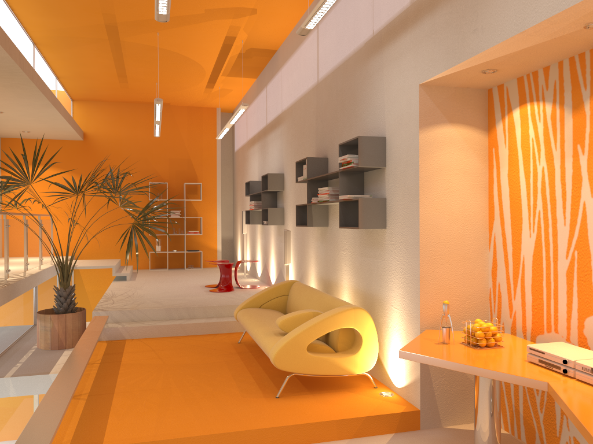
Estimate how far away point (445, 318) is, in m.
3.363
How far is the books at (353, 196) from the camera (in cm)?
459.2
